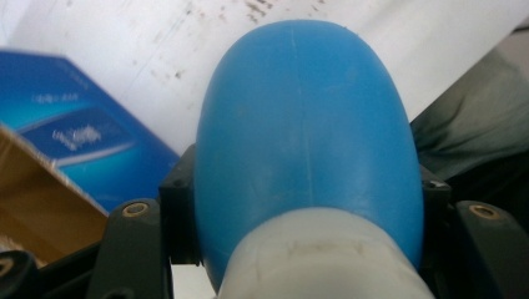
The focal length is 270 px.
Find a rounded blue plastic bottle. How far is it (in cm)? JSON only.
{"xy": [306, 141], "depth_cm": 6.8}
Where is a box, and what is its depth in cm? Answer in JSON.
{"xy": [85, 161], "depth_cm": 24.1}
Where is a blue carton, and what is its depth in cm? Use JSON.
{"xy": [92, 143], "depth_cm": 26.4}
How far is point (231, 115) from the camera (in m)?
0.07
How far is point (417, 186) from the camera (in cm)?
7.5
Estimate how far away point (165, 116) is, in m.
0.36
